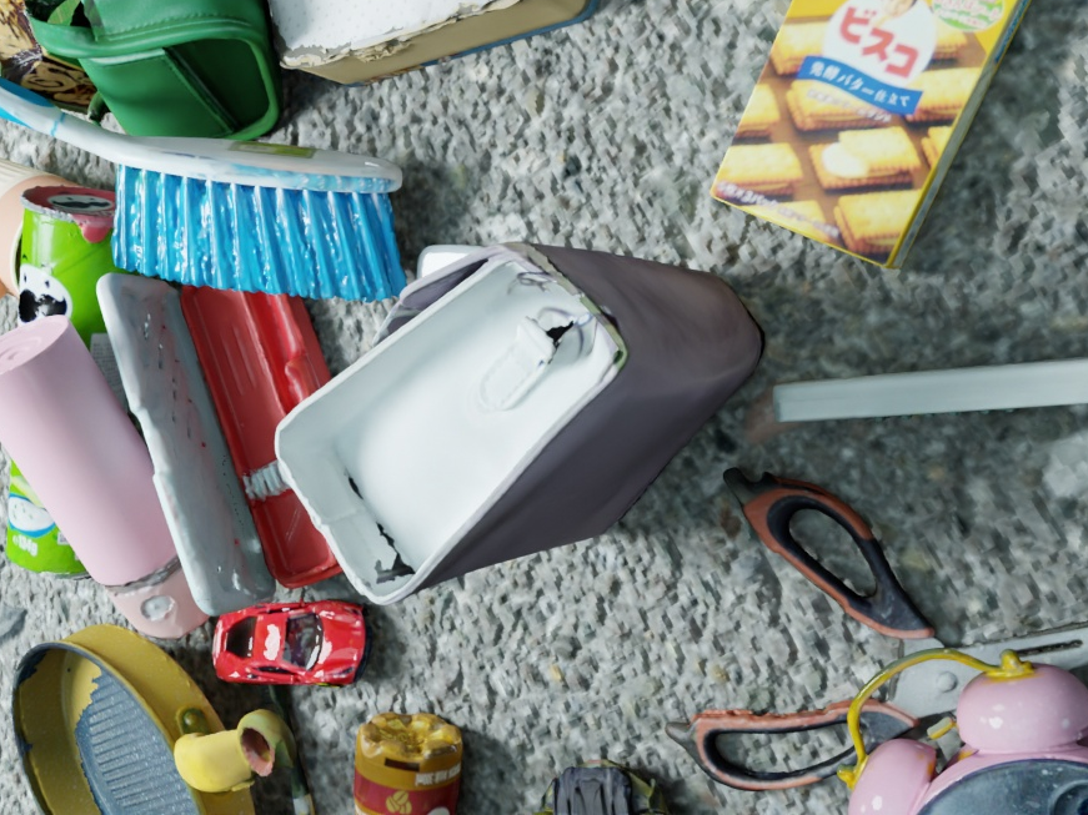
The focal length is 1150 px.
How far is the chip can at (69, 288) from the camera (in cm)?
70.1
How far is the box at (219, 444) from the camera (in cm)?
64.2
